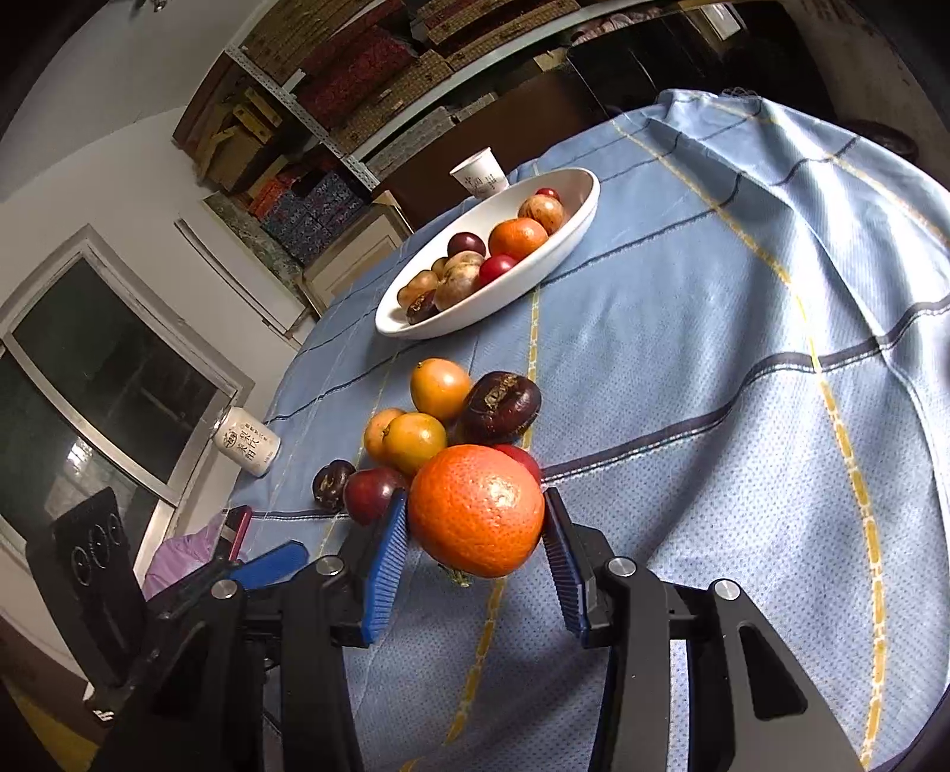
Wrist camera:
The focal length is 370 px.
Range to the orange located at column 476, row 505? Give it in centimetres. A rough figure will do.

about 10 cm

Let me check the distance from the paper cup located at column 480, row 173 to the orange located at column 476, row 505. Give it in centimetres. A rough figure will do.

about 51 cm

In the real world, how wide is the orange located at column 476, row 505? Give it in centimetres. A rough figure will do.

about 4 cm

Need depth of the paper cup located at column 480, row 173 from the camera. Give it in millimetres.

about 456 mm

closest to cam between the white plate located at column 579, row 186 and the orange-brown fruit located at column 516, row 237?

the orange-brown fruit

